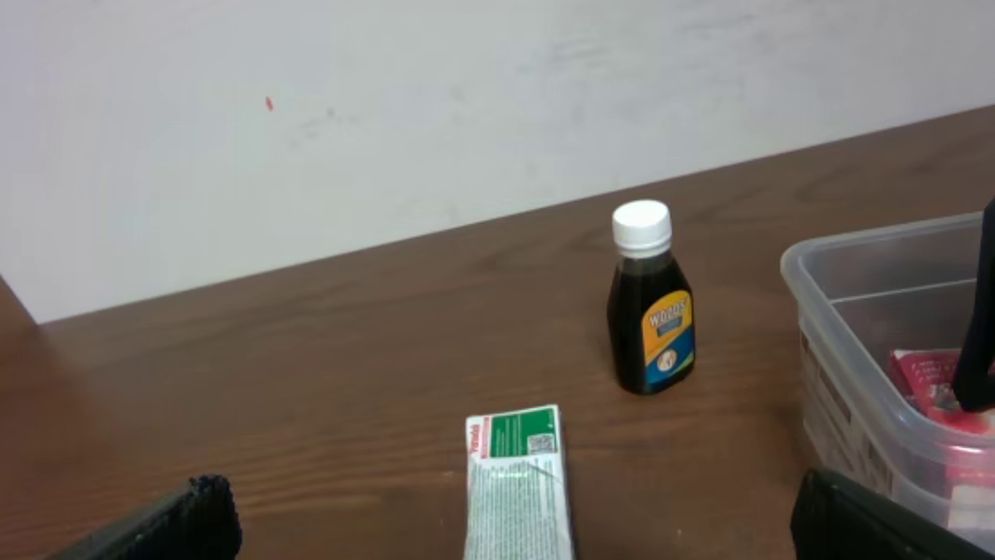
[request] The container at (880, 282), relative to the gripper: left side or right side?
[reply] right
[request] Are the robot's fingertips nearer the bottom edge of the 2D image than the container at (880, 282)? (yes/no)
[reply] Yes.
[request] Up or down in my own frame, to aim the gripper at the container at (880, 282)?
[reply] down
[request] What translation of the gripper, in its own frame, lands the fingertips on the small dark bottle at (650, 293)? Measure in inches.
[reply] 3.2 to the right, 2.6 down and 8.4 forward
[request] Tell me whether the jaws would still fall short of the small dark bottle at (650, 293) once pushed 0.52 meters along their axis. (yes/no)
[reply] No.
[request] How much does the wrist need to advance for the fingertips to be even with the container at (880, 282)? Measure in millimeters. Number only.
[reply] 178
